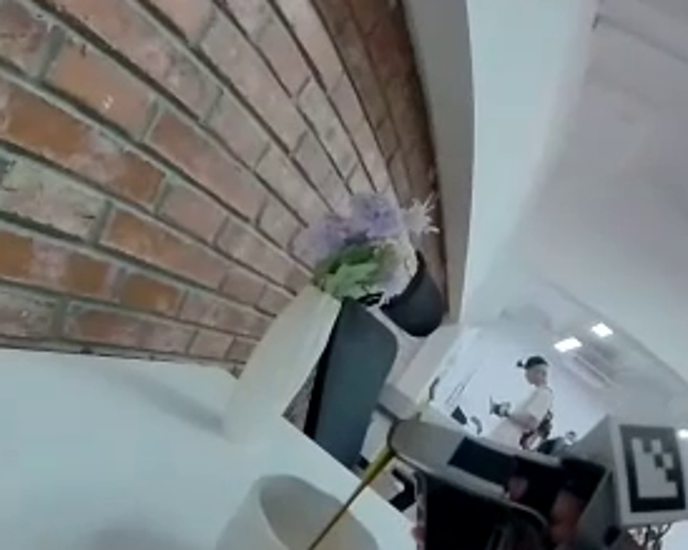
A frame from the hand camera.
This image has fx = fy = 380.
Between the point at (124,91) and the cup at (297,528), the one that comes first in depth is the cup at (297,528).
Measured point to point, the point at (448,262) and the cup at (297,528) are 171.1 centimeters apart.
Depth-wise, the point at (26,325) exceeds the point at (23,104) by 6.0 centimeters.
The distance of the point at (523,433) from the point at (566,234) is about 163.6 centimeters.
The camera is separated from the point at (566,234) by 309.5 centimeters.
Of the two, the point at (523,433) and the point at (448,262), the farther is the point at (523,433).
In this image, the depth of the point at (347,252) is roughly 42.3 centimeters.
